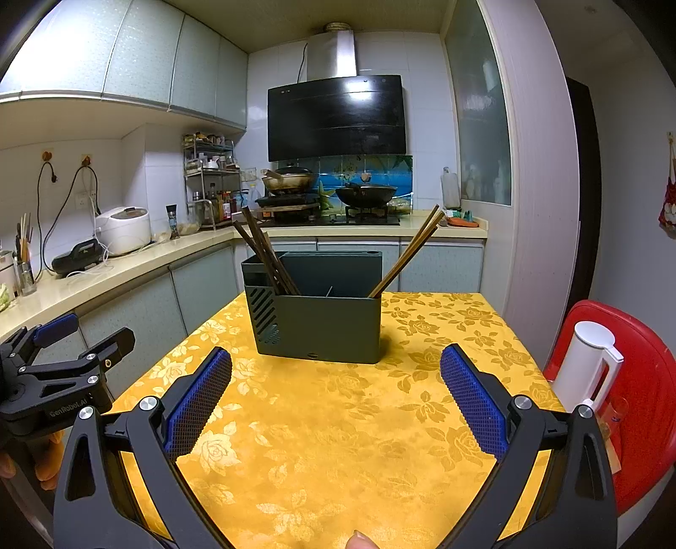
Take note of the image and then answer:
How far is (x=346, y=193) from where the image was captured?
1.225m

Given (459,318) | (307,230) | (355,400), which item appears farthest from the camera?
(307,230)

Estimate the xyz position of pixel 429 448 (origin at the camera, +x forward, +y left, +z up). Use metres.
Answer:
(0.228, -0.104, -0.189)

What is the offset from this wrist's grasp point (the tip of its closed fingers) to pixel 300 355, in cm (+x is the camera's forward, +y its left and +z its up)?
(28.3, 5.9, -9.1)

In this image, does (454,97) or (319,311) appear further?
(454,97)

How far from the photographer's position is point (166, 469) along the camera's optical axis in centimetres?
4.1

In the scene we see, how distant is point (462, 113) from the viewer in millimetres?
1149

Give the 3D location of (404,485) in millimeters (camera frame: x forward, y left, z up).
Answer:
(188, -68, -204)

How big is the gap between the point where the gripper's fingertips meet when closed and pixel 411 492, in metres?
0.192

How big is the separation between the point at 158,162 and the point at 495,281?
67.38 inches

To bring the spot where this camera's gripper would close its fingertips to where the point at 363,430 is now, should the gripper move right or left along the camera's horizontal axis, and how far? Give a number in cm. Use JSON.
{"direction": "right", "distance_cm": 3.2}

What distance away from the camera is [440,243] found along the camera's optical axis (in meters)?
1.042

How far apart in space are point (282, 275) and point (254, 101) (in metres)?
1.755

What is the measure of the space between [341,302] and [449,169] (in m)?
1.447

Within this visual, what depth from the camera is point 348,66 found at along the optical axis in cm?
122.6

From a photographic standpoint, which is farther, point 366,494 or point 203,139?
point 203,139

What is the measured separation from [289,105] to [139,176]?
980mm

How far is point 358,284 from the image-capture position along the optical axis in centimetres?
39.9

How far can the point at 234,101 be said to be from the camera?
1.359 m

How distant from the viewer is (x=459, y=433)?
241mm

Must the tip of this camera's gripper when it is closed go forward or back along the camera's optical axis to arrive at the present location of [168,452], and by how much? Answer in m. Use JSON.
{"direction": "back", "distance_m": 0.079}

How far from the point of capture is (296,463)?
0.223 m

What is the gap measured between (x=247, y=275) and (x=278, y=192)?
1.076m

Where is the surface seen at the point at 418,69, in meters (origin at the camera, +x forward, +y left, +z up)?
(1.226, -0.538, 1.349)

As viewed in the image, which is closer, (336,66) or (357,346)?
(357,346)

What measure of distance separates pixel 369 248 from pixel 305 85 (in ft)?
3.711

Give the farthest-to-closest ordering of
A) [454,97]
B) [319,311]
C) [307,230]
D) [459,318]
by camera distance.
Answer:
[454,97]
[307,230]
[459,318]
[319,311]
